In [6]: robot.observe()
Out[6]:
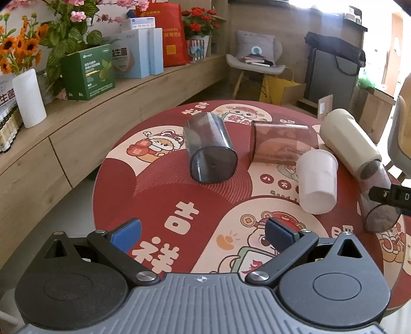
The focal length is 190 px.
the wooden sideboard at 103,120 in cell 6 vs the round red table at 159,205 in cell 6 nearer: round red table
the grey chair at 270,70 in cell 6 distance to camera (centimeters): 119.9
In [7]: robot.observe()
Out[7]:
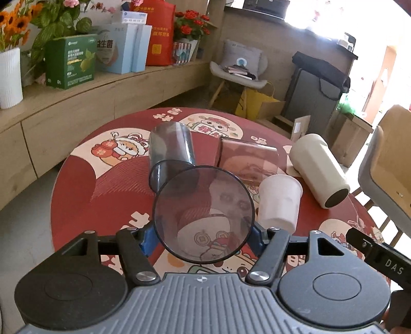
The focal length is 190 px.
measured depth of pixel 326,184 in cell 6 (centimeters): 19.5
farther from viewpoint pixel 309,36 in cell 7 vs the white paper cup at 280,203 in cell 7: pixel 309,36 in cell 7
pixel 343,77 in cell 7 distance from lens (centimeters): 118.1
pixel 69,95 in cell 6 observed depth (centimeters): 58.0
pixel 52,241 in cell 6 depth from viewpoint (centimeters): 6.9
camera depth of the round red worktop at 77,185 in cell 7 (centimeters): 22.7
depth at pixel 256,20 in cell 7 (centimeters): 133.9
